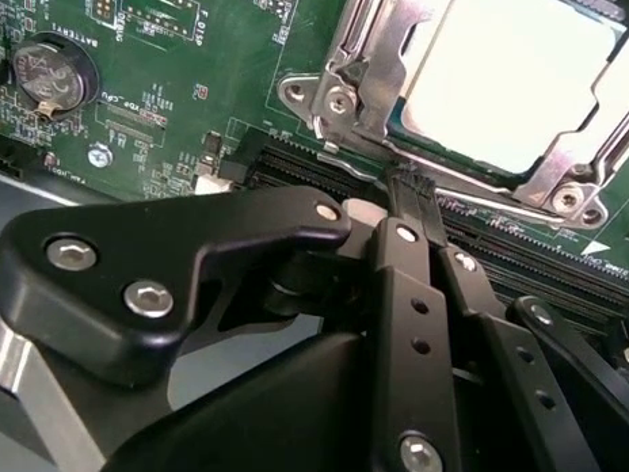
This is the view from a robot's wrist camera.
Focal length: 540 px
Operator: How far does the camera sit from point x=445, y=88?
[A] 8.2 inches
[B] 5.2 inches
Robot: [B]
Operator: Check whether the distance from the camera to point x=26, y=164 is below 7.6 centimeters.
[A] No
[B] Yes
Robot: [A]
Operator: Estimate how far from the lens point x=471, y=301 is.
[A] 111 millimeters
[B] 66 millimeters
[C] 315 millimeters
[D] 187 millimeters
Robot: [A]
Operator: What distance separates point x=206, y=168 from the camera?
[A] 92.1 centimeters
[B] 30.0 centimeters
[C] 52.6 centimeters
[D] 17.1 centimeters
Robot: [D]
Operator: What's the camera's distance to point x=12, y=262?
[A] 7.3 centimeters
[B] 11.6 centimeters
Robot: [A]
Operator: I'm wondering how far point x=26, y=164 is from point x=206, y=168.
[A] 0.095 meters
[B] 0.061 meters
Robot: [B]
